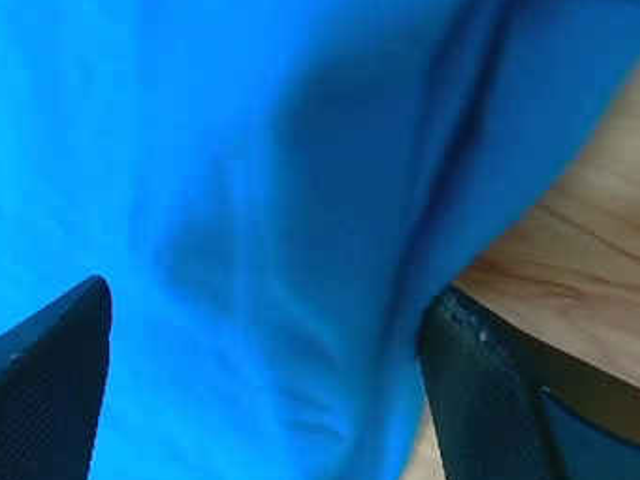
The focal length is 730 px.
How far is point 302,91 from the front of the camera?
4.08 inches

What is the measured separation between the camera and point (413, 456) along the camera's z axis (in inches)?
6.88

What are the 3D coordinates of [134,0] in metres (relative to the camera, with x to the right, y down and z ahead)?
(-0.031, -0.040, 0.118)

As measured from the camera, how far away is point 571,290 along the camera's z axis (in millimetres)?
138

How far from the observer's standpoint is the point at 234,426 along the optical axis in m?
0.16

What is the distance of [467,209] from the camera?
0.12 meters

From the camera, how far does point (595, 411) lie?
8.6 cm

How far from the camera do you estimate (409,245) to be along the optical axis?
0.12 m

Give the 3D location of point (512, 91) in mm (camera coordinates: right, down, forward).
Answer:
(28, -22, 109)

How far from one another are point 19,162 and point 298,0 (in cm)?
9.0

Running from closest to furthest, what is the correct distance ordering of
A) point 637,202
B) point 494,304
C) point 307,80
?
point 307,80
point 637,202
point 494,304

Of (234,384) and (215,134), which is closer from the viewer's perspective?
(215,134)

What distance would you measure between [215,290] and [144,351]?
3.5 centimetres

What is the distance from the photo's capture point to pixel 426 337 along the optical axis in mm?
146

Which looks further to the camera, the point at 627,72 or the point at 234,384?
the point at 234,384

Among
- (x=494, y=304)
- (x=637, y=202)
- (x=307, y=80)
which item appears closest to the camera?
(x=307, y=80)

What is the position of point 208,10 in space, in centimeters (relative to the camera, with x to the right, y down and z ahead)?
(-1.7, -3.5, 10.9)

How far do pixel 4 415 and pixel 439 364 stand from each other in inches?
3.09

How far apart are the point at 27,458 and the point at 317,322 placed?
5.3 cm

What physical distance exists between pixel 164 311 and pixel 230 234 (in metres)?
0.03

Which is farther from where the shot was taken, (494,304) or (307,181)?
(494,304)

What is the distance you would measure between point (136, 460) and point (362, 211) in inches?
4.29

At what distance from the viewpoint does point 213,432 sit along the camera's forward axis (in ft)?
0.53
